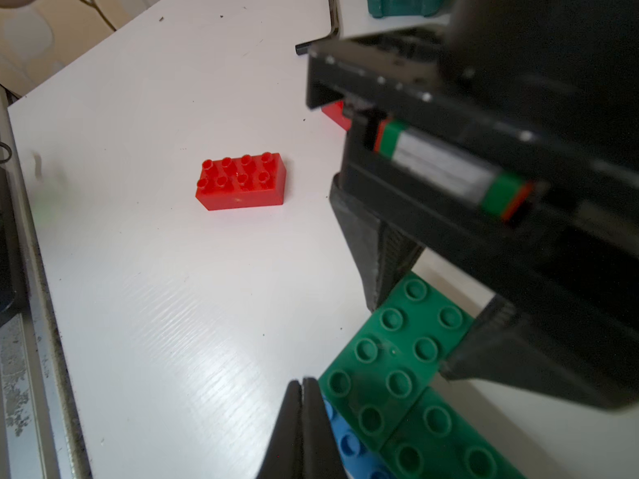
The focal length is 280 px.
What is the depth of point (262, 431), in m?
0.151
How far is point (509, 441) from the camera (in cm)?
12.7
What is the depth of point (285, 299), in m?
0.178
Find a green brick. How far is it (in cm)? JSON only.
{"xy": [378, 375], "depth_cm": 11.6}
